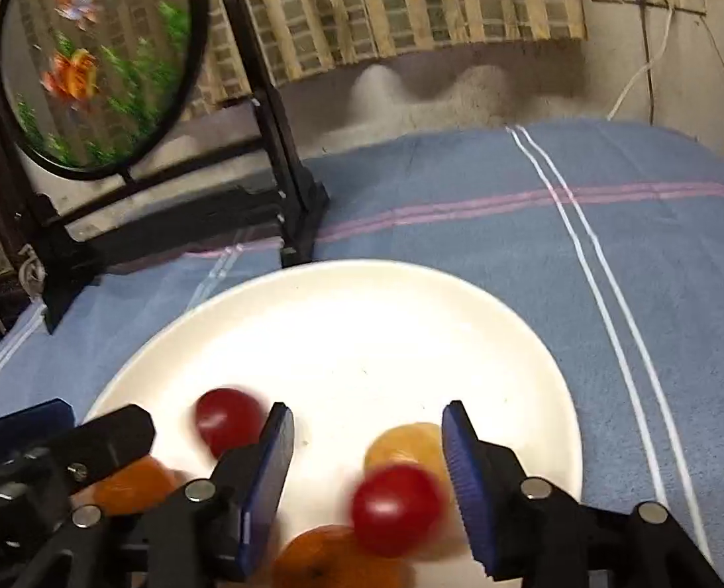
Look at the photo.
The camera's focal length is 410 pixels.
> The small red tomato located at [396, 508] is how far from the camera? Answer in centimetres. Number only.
11.2
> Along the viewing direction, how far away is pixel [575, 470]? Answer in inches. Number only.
4.6
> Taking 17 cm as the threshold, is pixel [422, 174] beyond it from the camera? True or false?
True
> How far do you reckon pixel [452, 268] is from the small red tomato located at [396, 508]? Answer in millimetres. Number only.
178
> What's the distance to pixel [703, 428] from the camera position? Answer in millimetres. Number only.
125
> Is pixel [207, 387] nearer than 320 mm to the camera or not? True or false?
True
